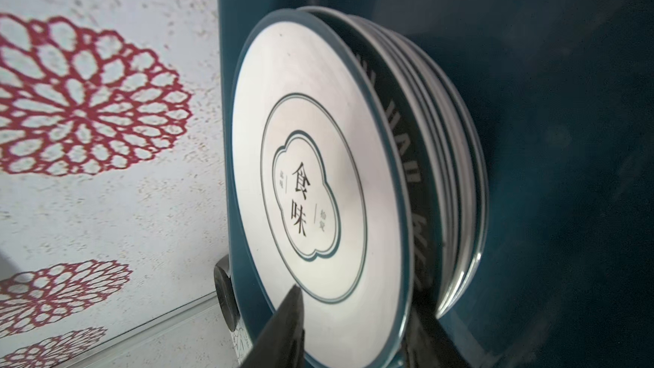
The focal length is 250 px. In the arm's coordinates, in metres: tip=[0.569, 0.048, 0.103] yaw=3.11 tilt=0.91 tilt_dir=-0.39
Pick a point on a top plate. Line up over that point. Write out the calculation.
Top plate: at (320, 188)
Going straight down, the gripper lands at: (367, 293)
Offset right in the picture ≈ -0.037 m
Offset up in the picture ≈ 0.031 m
Picture right, in the arm's axes = (cos(yaw), sin(yaw)) = (cos(3.11), sin(3.11)) = (-1.000, 0.032)
Picture up, in the arm's axes = (-sin(yaw), cos(yaw)) = (-0.032, -1.000)
Move = offset right × picture right + offset up × picture up = -0.037 × (-1.000, 0.032) + 0.031 × (-0.032, -1.000) = (0.036, -0.032) m
New position = tip + move = (0.569, 0.048) + (0.036, -0.032) = (0.605, 0.016) m
Distance to move = √(0.036² + (-0.032)²) = 0.048 m
Already lined up (within 0.02 m)? 0.048 ≥ 0.02, so no
